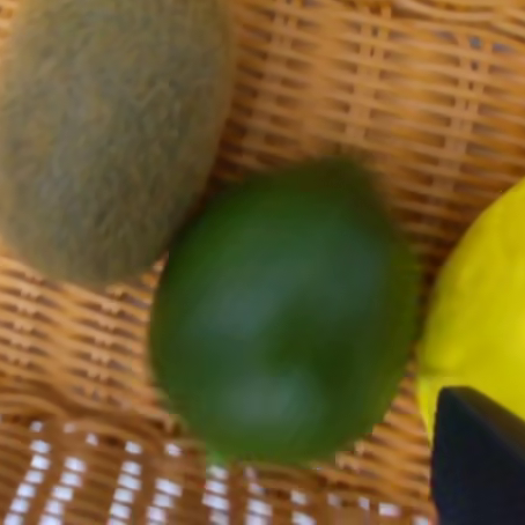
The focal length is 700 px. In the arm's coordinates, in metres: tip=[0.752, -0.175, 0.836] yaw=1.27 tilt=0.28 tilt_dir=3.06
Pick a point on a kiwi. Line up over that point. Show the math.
Kiwi: pixel (111, 97)
Spot straight below the gripper: (188, 316)
Gap right in the picture ≈ -0.017 m
Gap up in the picture ≈ 0.058 m
Picture right, in the arm's axes = (cos(yaw), sin(yaw)) = (cos(1.27), sin(1.27)) = (0.296, 0.955)
Picture up, in the arm's axes = (-sin(yaw), cos(yaw)) = (-0.955, 0.296)
Move = gap right * picture right + gap up * picture up = -0.017 * (0.296, 0.955) + 0.058 * (-0.955, 0.296) = (-0.060, 0.001) m
New position = tip + move = (0.752, -0.175) + (-0.060, 0.001) = (0.692, -0.174) m
Distance to move = sqrt((-0.060)^2 + 0.001^2) = 0.060 m
Lined up before the move (within 0.02 m)? 0.060 >= 0.02, so no
